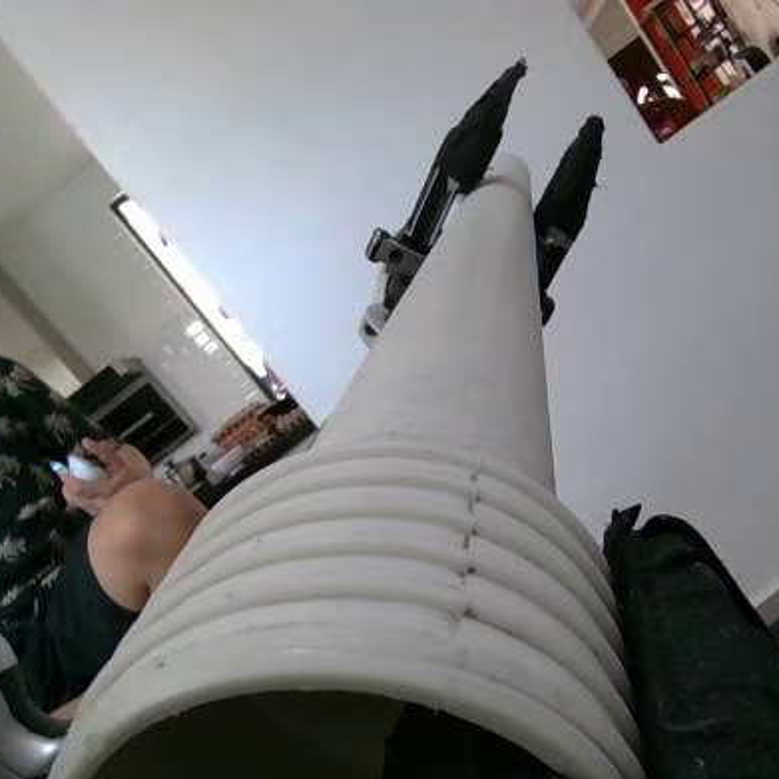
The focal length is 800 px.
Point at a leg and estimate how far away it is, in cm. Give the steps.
Location: (146, 522)
Edge pixels: (104, 587), (168, 487)
Size in the image = √((168 - 104)² + (587 - 487)²) = 119 px
True size ≈ 15.5 cm
Depth = focal length × true size / size in the image = 800 × 15.5 / 119 = 104.2 cm
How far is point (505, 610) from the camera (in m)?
0.06
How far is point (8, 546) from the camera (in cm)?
120.4
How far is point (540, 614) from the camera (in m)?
0.06
